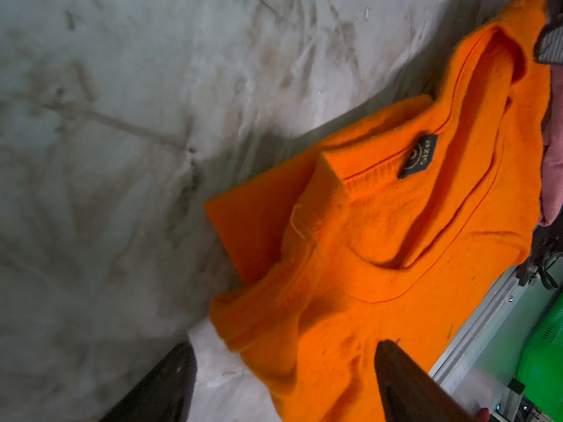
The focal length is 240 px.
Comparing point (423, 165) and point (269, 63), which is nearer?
point (269, 63)

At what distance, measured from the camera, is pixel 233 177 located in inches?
3.36

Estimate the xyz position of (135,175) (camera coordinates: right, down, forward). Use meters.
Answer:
(-0.043, -0.010, 0.070)

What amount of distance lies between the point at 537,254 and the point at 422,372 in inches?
16.83

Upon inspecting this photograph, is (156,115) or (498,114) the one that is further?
(498,114)

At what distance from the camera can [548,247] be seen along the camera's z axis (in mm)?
347

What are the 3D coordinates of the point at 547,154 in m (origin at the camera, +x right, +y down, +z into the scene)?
(0.269, -0.053, 0.236)

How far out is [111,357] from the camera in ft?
0.257

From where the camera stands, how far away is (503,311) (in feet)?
1.144

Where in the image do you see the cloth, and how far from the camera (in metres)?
(390, 218), 0.119 metres

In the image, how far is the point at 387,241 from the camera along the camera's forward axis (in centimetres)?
12.2

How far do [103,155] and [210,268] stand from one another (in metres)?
0.047

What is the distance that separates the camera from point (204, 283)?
0.293ft

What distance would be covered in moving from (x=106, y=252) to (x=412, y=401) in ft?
0.326

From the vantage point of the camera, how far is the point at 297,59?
88 mm

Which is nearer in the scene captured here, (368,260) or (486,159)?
(368,260)

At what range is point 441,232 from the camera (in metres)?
0.145

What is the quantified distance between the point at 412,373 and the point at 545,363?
0.740 meters
